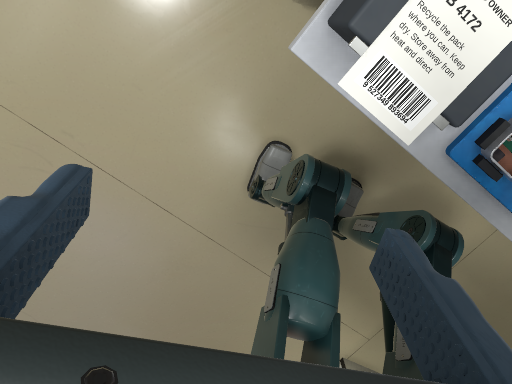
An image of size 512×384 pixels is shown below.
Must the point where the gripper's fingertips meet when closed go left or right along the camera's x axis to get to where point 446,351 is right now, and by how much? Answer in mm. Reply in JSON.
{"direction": "right", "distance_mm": 57}

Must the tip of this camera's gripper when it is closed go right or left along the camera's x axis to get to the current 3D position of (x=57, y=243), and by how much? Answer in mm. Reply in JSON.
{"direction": "left", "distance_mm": 53}

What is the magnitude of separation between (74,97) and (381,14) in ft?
3.500

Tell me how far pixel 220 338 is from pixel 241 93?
0.937m

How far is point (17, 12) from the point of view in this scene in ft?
3.415

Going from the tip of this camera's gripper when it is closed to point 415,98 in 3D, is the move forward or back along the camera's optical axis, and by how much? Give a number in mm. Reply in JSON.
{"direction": "forward", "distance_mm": 141}

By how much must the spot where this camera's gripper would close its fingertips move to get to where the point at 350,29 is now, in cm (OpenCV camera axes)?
(7.1, -12.3, 12.2)

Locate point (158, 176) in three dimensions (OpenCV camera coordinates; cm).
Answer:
(-30.5, -4.9, 124.8)

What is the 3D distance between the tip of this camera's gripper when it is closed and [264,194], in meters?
0.836

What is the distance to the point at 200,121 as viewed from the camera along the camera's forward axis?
1.180 meters

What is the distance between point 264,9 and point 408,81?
34.59 inches

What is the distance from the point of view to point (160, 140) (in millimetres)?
1200

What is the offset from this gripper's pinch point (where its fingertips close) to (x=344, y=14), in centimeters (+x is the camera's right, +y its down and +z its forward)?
(7.1, -14.3, 14.3)

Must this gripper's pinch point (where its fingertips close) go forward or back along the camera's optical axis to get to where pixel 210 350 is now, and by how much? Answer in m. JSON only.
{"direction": "back", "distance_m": 0.089}

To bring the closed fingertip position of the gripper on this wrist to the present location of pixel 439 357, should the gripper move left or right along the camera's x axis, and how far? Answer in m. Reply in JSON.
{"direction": "right", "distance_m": 0.056}

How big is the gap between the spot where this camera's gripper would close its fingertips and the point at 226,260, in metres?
1.260

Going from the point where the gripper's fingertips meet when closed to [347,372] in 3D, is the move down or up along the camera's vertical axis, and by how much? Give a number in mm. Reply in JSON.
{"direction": "down", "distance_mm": 19}

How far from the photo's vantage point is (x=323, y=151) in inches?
48.63

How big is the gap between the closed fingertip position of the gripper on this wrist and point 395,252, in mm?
58

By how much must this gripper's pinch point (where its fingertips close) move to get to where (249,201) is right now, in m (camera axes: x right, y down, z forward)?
(-0.015, 0.020, 1.144)
